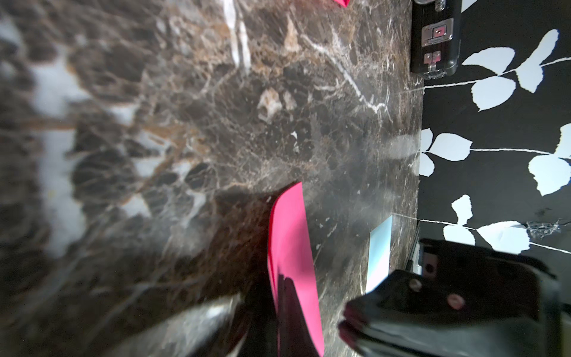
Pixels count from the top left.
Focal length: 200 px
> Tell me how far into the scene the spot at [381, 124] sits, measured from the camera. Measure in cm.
Approximately 23.5 centimeters
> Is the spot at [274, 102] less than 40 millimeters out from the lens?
Nope
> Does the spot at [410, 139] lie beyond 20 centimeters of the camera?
Yep
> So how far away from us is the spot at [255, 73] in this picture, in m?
Approximately 0.083 meters
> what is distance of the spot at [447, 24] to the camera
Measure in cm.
Approximately 30.8 centimeters
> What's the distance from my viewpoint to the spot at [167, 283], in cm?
Approximately 6.1 centimeters
